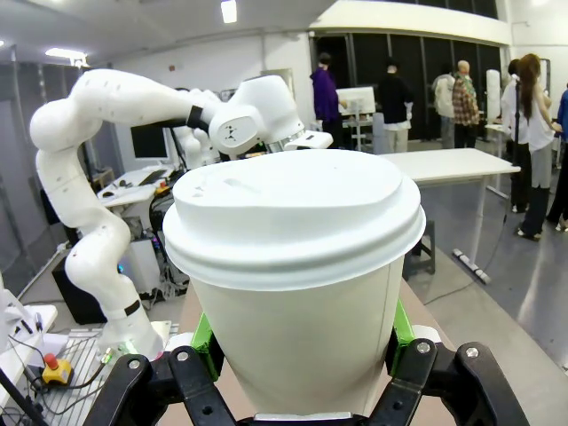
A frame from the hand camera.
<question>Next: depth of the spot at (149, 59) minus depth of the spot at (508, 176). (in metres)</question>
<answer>1.39</answer>
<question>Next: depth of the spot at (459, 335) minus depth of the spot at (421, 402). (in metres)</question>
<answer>1.20</answer>
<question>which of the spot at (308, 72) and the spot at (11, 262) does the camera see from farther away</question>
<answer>spot at (308, 72)</answer>
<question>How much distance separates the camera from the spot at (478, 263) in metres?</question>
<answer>2.30</answer>
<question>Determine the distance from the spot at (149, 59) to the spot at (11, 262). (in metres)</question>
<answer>4.63</answer>
